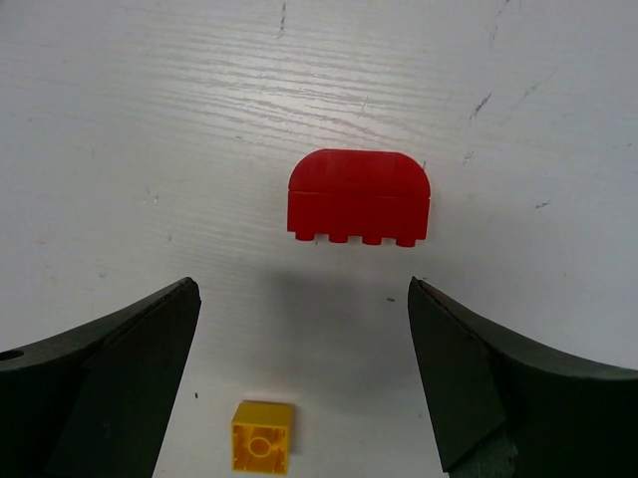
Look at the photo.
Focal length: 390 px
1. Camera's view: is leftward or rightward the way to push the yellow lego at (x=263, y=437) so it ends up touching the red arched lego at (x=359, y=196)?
rightward
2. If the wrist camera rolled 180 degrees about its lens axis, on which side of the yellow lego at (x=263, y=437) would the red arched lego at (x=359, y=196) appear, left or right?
left
